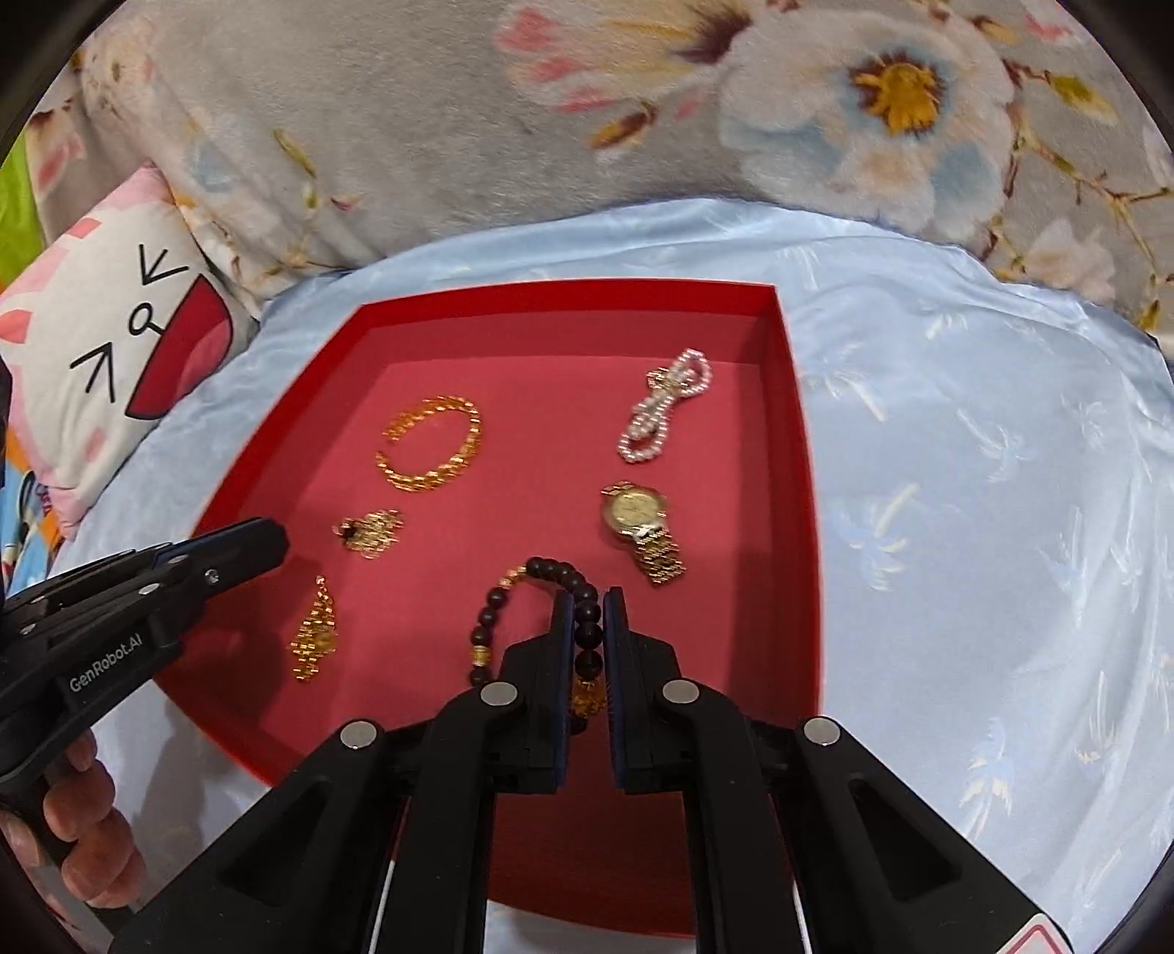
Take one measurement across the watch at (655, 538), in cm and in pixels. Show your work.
Real size ≈ 4.2 cm
Opposite edges: (615, 485), (682, 574)
Size in the image = sqrt((682 - 615)^2 + (574 - 485)^2) = 111 px
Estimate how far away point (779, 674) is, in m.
0.122
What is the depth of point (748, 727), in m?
0.069
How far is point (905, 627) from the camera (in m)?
0.130
